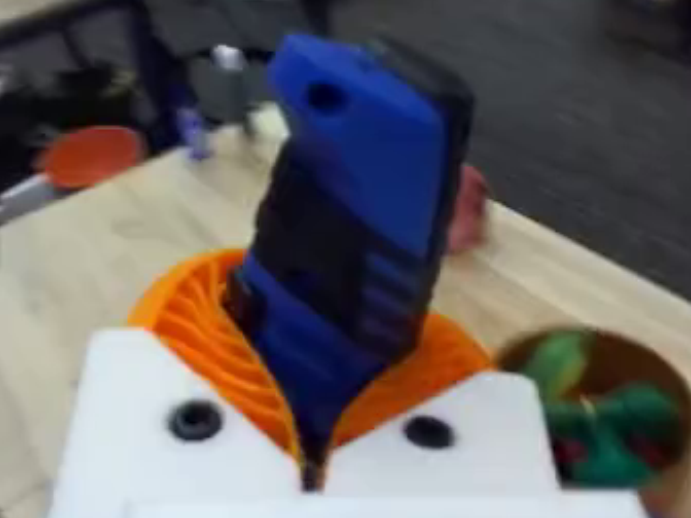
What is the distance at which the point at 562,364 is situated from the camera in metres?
0.550

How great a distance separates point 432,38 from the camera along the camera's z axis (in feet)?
11.576

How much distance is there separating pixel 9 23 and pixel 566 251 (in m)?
1.864

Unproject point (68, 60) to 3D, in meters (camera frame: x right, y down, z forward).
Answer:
(-1.199, -0.861, 3.133)

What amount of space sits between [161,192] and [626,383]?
2.077 feet

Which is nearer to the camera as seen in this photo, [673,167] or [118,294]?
[118,294]

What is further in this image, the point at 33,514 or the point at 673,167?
the point at 673,167

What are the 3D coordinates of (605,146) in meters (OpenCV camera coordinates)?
(0.887, -0.388, 2.644)

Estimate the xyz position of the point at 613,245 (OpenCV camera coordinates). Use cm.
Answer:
(76.9, -4.2, 224.3)

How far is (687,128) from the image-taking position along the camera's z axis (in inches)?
105.47

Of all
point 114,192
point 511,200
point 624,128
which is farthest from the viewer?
point 624,128

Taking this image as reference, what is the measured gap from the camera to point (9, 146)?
259.0 cm

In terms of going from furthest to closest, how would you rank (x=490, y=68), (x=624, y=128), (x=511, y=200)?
(x=490, y=68) → (x=624, y=128) → (x=511, y=200)

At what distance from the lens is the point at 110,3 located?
2.190 m

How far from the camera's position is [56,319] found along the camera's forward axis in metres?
0.793

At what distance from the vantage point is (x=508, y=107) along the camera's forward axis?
293.7 centimetres

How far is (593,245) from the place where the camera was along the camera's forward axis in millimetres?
2254

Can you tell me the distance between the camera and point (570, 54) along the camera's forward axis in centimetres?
322.8

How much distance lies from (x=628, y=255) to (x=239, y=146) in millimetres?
1493

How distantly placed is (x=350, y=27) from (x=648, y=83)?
1.461 metres

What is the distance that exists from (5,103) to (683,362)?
2.517 m

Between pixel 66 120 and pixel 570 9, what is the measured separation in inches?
94.18
